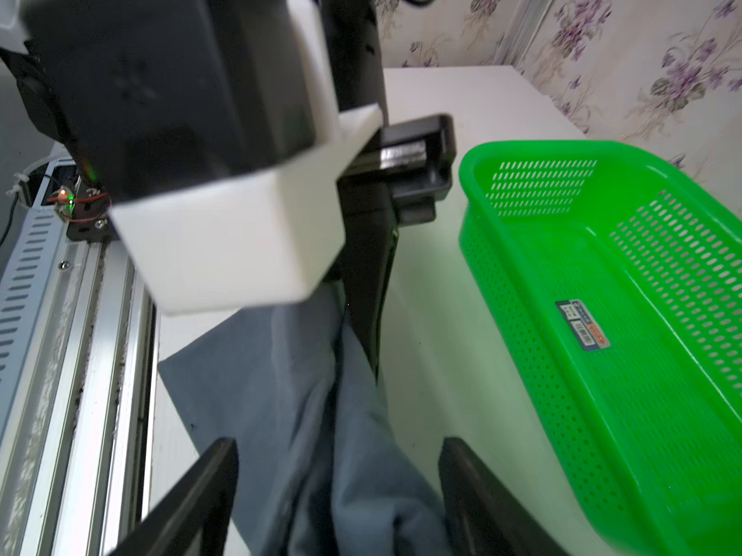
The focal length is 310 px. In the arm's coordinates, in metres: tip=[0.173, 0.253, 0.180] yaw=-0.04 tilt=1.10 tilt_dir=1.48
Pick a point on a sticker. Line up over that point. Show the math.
Sticker: pixel (585, 327)
Spot straight below the gripper: (310, 494)
Offset right in the image ~ 0.285 m
Offset up in the image ~ 0.144 m
Image right, in the arm's axes = (cos(yaw), sin(yaw)) = (cos(-0.04), sin(-0.04)) = (0.999, -0.040)
Image up, in the arm's axes = (-sin(yaw), cos(yaw)) = (0.040, 0.999)
Move = offset right * image right + offset up * image up = 0.285 * (0.999, -0.040) + 0.144 * (0.040, 0.999) = (0.290, 0.132) m
Target = tip + move = (0.173, 0.253) + (0.290, 0.132) = (0.463, 0.385) m
Length of the move = sqrt(0.290**2 + 0.132**2) = 0.319 m
Lined up before the move (within 0.02 m)? 0.319 >= 0.02, so no
